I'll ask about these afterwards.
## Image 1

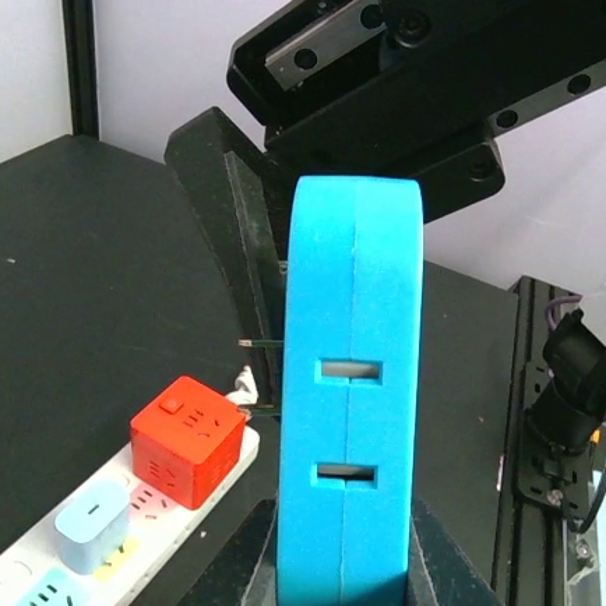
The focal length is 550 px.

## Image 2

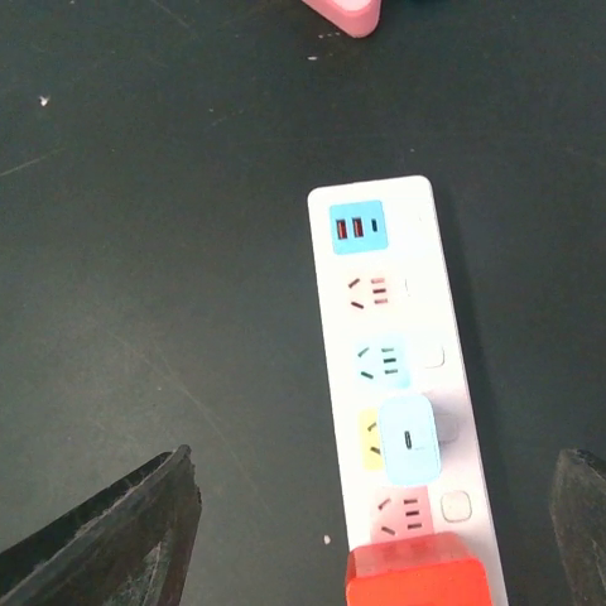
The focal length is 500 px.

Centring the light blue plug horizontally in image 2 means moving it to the left.
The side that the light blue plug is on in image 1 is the left.
